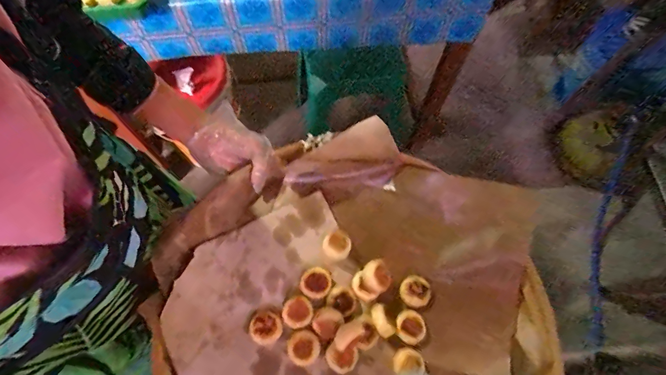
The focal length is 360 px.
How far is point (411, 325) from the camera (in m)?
0.466
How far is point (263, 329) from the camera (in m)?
0.453
